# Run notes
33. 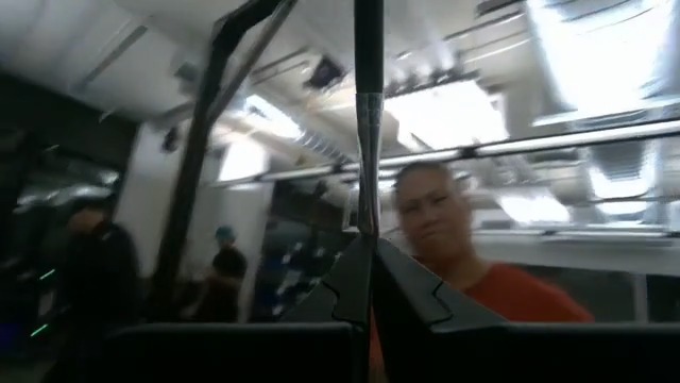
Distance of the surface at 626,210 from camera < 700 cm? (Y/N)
Y
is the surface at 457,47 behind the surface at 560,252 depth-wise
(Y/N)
N
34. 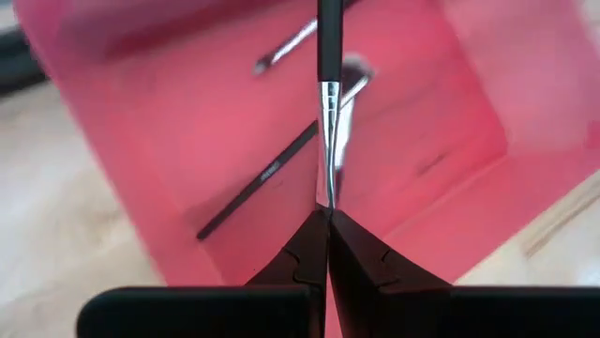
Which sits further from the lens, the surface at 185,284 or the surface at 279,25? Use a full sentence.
In this photo, of the surface at 279,25 and the surface at 185,284, the more distant one is the surface at 279,25.
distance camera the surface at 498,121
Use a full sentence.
The surface at 498,121 has a depth from the camera of 23 cm.
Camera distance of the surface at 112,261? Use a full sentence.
Relative to the camera, the surface at 112,261 sits at a depth of 16 cm.
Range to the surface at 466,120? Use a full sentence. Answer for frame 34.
By my estimate, the surface at 466,120 is 23 cm from the camera.
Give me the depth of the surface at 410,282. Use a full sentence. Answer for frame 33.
Relative to the camera, the surface at 410,282 sits at a depth of 8 cm.
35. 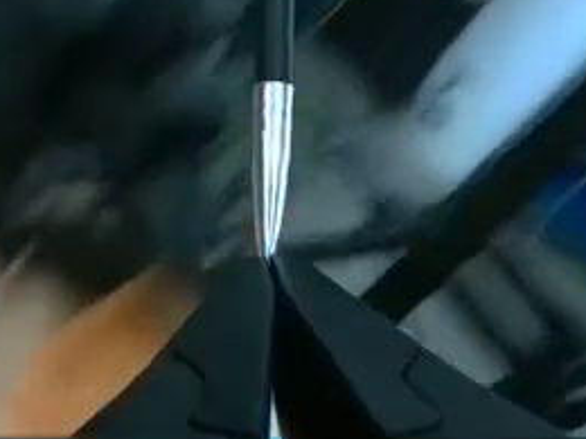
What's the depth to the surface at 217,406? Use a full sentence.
The distance between the camera and the surface at 217,406 comes out to 6 cm.
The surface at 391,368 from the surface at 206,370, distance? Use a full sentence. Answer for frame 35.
The surface at 391,368 and the surface at 206,370 sit about 2 cm from each other.
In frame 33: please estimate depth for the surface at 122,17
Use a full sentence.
The distance from the camera to the surface at 122,17 is 248 cm.
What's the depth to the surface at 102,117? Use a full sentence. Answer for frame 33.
The surface at 102,117 lies at roughly 353 cm from the camera.
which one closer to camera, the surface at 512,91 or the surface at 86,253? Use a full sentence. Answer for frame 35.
From the camera's viewpoint, the closer of the surface at 512,91 and the surface at 86,253 is the surface at 86,253.
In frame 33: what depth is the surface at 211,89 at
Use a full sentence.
The scene depth at the surface at 211,89 is 67 cm.
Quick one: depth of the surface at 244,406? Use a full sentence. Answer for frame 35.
The surface at 244,406 is at a depth of 6 cm.
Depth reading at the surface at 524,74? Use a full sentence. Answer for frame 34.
The surface at 524,74 appears at a camera distance of 21 cm.
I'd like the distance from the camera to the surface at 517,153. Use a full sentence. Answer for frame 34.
The distance from the camera to the surface at 517,153 is 23 cm.
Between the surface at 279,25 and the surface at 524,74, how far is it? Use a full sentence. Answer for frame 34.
Measured point to point, the surface at 524,74 and the surface at 279,25 are 17 cm apart.
